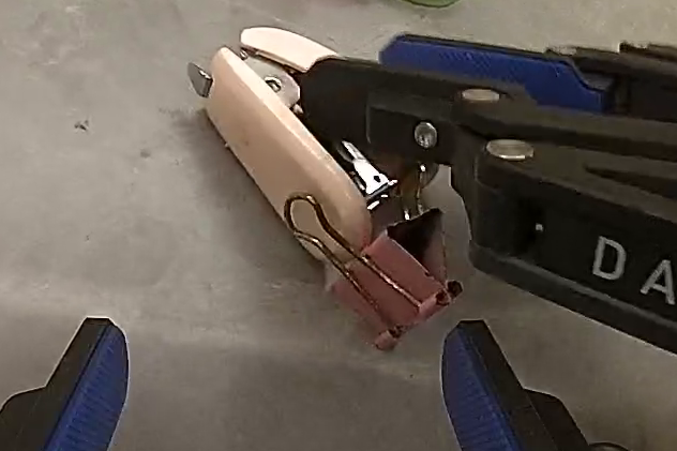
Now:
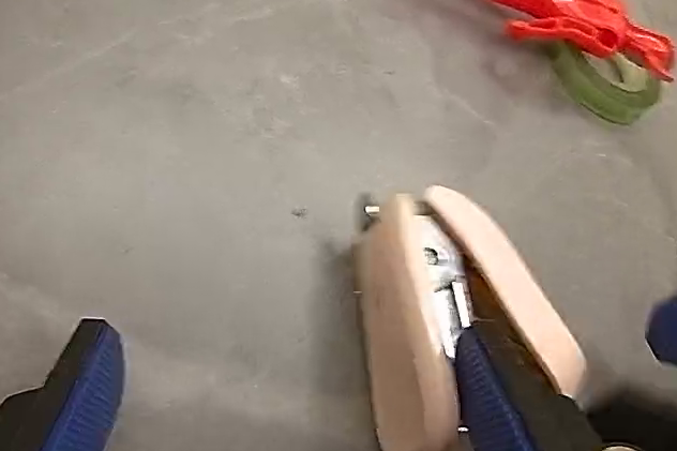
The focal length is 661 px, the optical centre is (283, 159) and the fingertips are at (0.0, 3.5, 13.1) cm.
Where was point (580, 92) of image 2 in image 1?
out of view
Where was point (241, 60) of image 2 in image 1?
[30, 0]
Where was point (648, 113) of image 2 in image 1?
out of view
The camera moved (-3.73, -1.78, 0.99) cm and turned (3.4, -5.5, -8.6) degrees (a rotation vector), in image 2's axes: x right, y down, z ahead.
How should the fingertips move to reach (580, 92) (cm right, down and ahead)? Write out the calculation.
Match in image 1: out of view, so can't triangulate
Estimated depth ≈ 20.7 cm
Right of the camera ≈ 10.0 cm
Down from the camera ≈ -2.2 cm
Offset = (right, down, depth) - fingertips = (10.0, -2.2, 20.7) - (0.0, 3.5, 13.1) = (10.0, -5.7, 7.6) cm
Between the fingers? no
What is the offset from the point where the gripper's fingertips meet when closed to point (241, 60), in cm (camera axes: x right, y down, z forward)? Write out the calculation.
Match in image 1: (30, 0)
Lens distortion: too large to triangulate
Estimated depth ≈ 17.6 cm
Right of the camera = (x - centre x) * depth / focal length = (241 - 283) * 17.6 / 661 = -1.1 cm
Down from the camera = (y - centre y) * depth / focal length = (60 - 159) * 17.6 / 661 = -2.6 cm
Offset = (right, down, depth) - fingertips = (-1.1, -2.6, 17.6) - (0.0, 3.5, 13.1) = (-1.1, -6.1, 4.5) cm
Between the fingers? no
